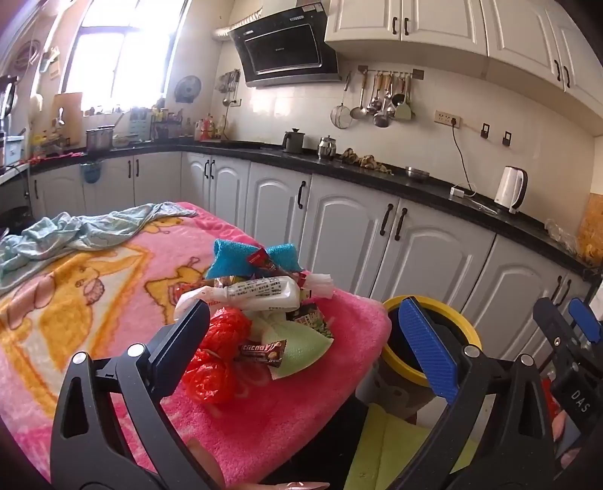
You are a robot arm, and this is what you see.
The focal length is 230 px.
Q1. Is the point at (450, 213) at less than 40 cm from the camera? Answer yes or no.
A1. no

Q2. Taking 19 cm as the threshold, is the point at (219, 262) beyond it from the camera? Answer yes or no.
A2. yes

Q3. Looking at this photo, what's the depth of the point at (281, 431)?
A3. 17.9 cm

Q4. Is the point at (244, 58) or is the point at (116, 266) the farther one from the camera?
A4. the point at (244, 58)

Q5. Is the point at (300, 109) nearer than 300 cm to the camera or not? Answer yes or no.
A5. yes

